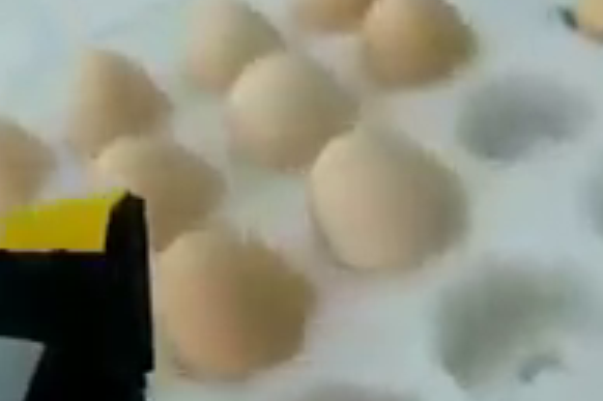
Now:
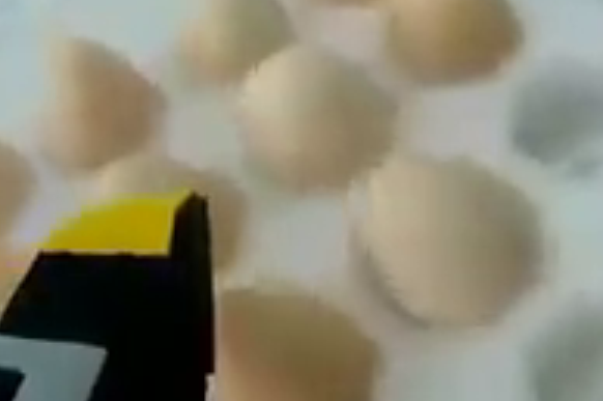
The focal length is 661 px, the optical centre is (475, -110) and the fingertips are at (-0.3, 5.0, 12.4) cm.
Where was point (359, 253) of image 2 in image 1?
[312, 217]
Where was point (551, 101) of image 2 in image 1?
[499, 105]
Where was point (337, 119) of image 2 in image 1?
[308, 114]
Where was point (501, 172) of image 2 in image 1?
[440, 155]
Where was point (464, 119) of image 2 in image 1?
[417, 117]
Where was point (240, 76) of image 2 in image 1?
[232, 81]
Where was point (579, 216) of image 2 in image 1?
[505, 193]
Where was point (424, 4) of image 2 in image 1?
[388, 22]
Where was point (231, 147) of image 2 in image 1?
[221, 137]
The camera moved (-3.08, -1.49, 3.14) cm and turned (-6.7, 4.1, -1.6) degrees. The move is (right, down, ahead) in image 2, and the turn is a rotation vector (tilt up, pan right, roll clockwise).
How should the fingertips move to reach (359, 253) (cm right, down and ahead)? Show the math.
Same point in image 1: (312, 217)
Lens distortion: noticeable, but triangulation still works here
With the camera's turn undone = (312, 217) rotated by (6.7, -4.1, 1.6) degrees = (262, 126)
Parallax in y = 126 − 253 = -127 px
Pixels from centre = 126 − (-110) = 236 px
Depth = (focal length × move down − pixels from centre × move ahead) / parallax = (661 × (-1.49) − 236 × 3.14) / (-127) = (-984.89 − 741.04) / (-127) = -1725.93 / (-127) = 13.6 cm
Right of the camera ≈ -2.7 cm
Down from the camera ≈ 8.5 cm
From the fingertips = (right, down, depth) − fingertips = (-2.7, 8.5, 13.6) − (-0.3, 5.0, 12.4) = (-2.4, 3.5, 1.2) cm
Between the fingers? no
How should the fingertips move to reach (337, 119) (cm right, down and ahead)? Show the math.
Same point in image 1: (308, 114)
Lens distortion: noticeable, but triangulation still works here
With the camera's turn undone = (308, 114) rotated by (6.7, -4.1, 1.6) degrees = (258, 29)
Parallax in y = 29 − 119 = -90 px
Pixels from centre = 29 − (-110) = 139 px
Depth = (focal length × move down − pixels from centre × move ahead) / parallax = (661 × (-1.49) − 139 × 3.14) / (-90) = (-984.89 − 436.46) / (-90) = -1421.35 / (-90) = 15.8 cm
Right of the camera ≈ -3.5 cm
Down from the camera ≈ 5.8 cm
From the fingertips = (right, down, depth) − fingertips = (-3.5, 5.8, 15.8) − (-0.3, 5.0, 12.4) = (-3.2, 0.8, 3.4) cm
Between the fingers? no
